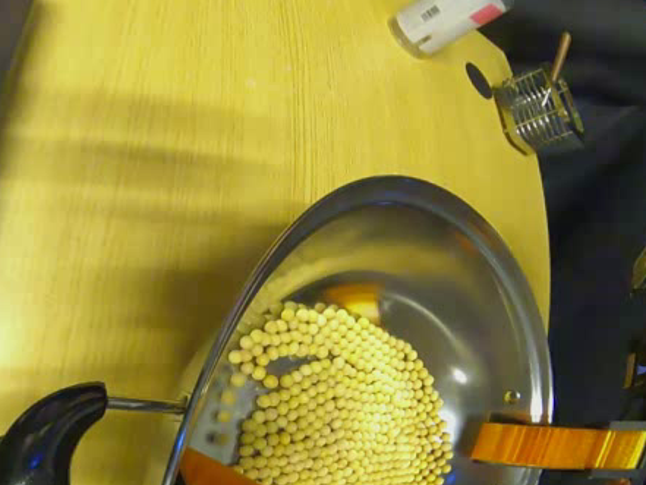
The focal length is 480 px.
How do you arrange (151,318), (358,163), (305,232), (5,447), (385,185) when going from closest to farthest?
(5,447)
(305,232)
(385,185)
(151,318)
(358,163)

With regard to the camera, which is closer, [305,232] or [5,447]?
[5,447]

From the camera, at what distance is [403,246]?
0.225 meters

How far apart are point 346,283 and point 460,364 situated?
11.3cm

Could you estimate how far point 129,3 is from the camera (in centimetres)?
27.0

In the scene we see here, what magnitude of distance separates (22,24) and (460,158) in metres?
0.411

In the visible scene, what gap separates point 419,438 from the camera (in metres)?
0.267

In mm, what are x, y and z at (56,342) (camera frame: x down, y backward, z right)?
(58, -198, -128)

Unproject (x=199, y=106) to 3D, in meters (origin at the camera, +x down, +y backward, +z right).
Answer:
(-0.099, -0.283, -0.073)

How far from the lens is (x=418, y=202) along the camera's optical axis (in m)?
0.192

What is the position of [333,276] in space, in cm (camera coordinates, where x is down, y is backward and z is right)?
(1.8, -22.4, 0.5)

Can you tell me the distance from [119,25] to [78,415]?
277 millimetres

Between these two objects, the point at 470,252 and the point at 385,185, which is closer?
the point at 385,185

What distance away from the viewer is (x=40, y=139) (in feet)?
0.695

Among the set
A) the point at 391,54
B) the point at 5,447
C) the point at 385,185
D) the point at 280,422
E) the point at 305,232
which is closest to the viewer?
the point at 5,447

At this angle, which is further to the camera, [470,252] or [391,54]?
[391,54]

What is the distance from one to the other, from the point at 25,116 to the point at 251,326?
6.91 inches

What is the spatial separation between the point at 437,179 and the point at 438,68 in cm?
17.3

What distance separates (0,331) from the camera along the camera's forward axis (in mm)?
180

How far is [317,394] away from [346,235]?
0.297 feet

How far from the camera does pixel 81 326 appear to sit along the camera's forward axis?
0.684ft

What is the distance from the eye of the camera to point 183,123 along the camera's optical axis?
0.894 feet

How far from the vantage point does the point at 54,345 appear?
0.197 m
